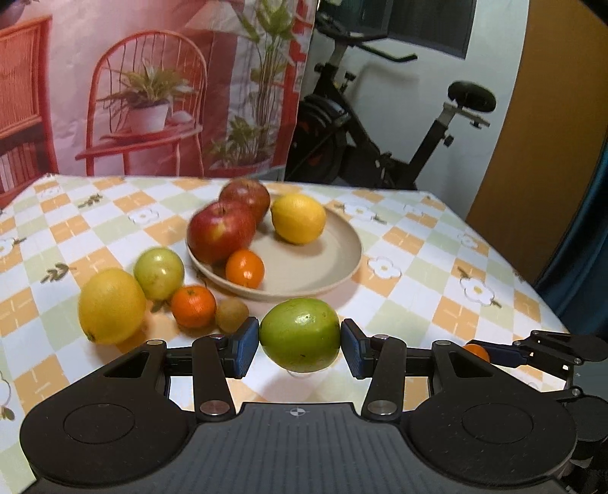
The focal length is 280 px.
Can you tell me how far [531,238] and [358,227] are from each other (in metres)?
0.633

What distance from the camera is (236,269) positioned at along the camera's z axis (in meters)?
0.243

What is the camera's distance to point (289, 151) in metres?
1.394

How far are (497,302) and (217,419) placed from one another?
381mm

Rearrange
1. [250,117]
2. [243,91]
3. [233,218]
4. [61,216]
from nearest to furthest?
1. [233,218]
2. [61,216]
3. [243,91]
4. [250,117]

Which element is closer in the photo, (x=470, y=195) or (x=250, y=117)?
(x=250, y=117)

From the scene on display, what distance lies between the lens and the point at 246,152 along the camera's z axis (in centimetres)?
112.0

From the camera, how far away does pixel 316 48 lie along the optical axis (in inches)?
43.81

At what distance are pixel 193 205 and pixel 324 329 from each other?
31.1 centimetres

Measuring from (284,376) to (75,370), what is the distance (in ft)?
0.563

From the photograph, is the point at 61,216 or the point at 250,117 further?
the point at 250,117

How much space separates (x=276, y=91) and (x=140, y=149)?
615mm

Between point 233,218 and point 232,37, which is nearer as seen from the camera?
point 233,218

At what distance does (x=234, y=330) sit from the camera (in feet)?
0.710

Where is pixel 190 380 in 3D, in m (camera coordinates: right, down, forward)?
(-0.078, 0.089, 0.182)

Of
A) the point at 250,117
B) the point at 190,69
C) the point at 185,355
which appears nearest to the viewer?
the point at 185,355

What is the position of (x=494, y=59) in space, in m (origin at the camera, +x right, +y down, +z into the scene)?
(0.896, -0.905, 0.817)

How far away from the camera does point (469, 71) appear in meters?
0.929

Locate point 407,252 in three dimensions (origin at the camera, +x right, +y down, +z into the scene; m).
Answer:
(0.150, -0.007, 0.369)

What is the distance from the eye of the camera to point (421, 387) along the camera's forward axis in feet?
0.668

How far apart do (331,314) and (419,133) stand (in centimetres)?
137.9

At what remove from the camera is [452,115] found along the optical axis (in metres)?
0.885

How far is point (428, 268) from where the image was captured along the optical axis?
1.136ft
